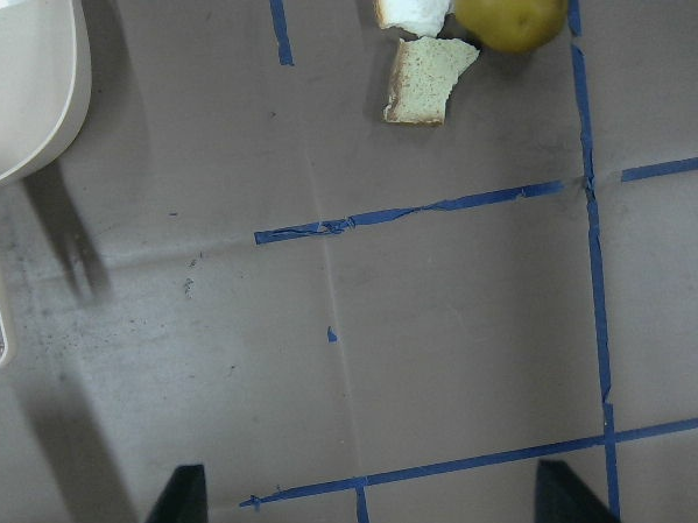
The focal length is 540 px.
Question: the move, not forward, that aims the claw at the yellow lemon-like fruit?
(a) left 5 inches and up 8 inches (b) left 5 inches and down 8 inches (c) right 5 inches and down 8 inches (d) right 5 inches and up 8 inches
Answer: d

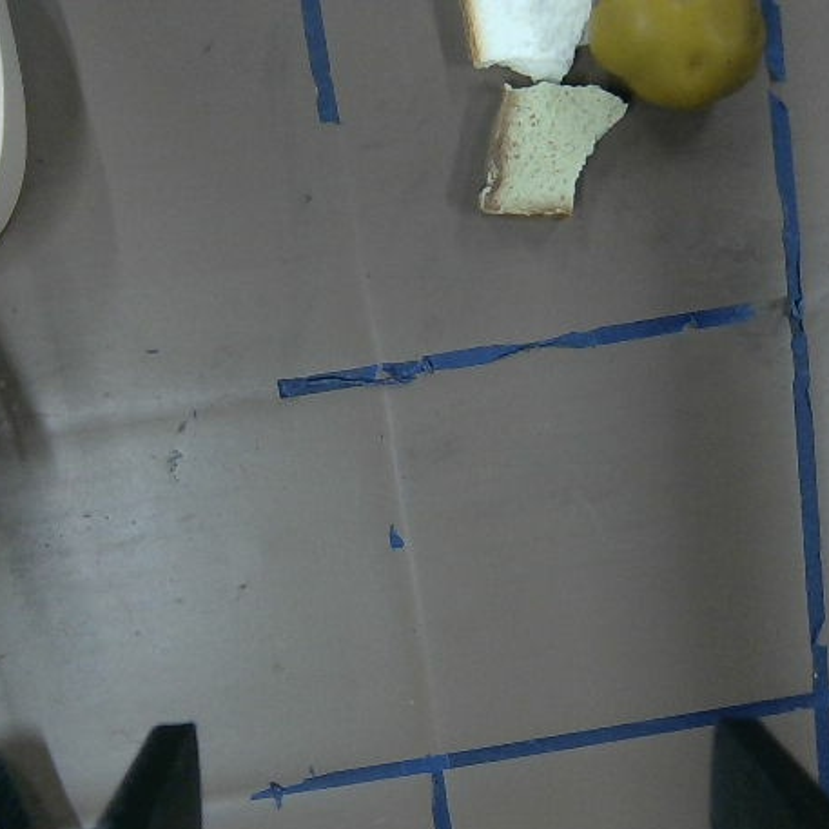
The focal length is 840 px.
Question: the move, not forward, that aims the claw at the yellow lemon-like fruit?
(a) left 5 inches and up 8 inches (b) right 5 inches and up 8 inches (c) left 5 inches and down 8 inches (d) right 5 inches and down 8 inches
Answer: b

